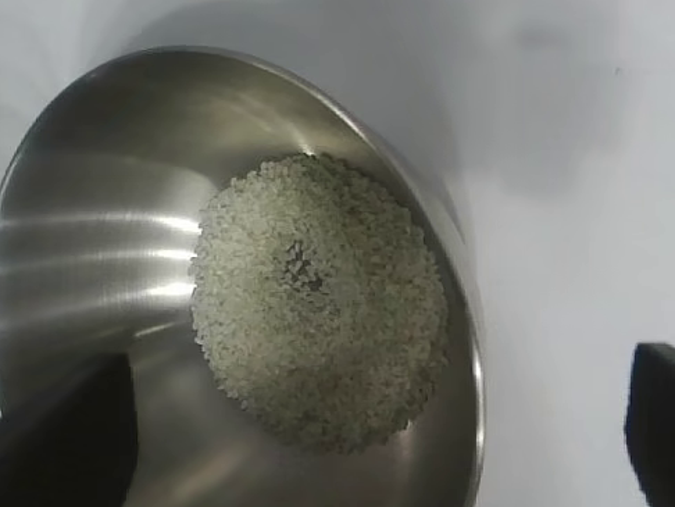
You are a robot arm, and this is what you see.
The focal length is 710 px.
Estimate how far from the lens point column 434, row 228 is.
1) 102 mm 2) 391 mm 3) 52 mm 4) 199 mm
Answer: 4) 199 mm
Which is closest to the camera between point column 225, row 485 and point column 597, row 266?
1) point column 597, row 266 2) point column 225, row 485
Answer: 1) point column 597, row 266
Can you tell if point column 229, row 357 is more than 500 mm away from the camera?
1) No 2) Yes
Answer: 1) No
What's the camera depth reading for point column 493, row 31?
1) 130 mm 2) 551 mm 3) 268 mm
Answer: 3) 268 mm
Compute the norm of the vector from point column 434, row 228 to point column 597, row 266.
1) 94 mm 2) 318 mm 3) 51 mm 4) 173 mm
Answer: 1) 94 mm
